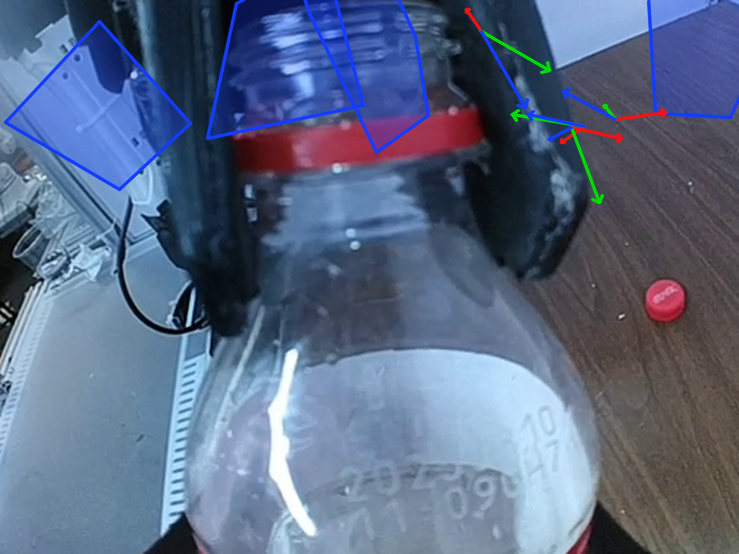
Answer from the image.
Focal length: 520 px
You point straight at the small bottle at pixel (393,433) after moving zero centimetres to the left and four centimetres up.
